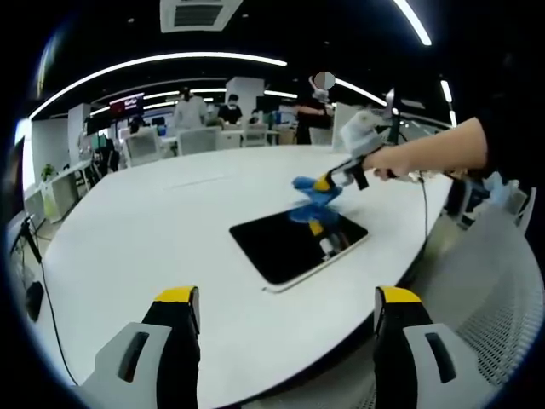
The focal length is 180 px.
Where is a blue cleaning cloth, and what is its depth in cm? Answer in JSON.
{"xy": [303, 183], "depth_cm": 40.5}
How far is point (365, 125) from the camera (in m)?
0.26
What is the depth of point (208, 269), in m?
0.24
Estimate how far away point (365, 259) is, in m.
0.27
